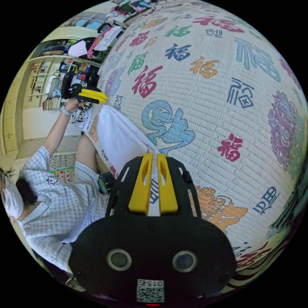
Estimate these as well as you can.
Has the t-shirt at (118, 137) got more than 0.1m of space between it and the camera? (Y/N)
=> Y.
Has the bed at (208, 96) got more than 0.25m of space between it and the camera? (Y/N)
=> N.
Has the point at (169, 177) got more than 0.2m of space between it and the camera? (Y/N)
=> N.
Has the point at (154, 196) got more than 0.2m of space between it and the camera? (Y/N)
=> Y.
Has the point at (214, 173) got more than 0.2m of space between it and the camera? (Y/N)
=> N.
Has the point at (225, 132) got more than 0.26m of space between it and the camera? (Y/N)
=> N.
